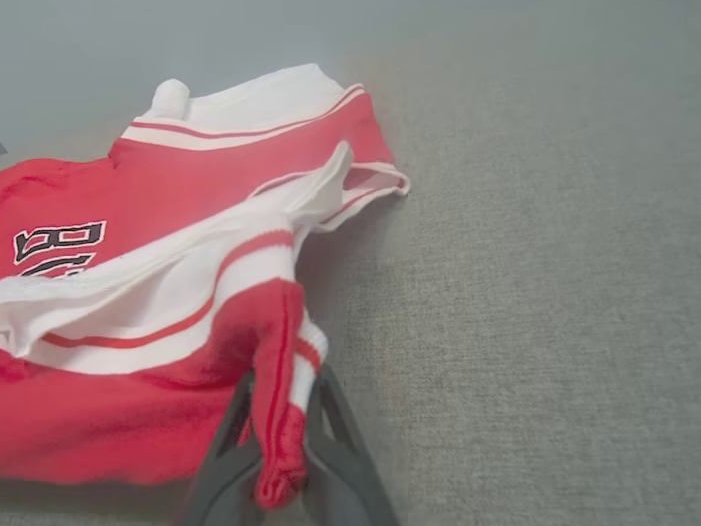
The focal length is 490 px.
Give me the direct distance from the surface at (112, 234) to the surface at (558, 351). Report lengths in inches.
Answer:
7.7
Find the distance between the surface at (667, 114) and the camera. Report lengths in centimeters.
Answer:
22.6
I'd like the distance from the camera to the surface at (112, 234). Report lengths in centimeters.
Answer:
22.8
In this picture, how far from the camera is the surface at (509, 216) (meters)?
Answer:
0.199
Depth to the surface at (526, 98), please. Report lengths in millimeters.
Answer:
263
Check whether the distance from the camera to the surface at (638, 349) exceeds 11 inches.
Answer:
no
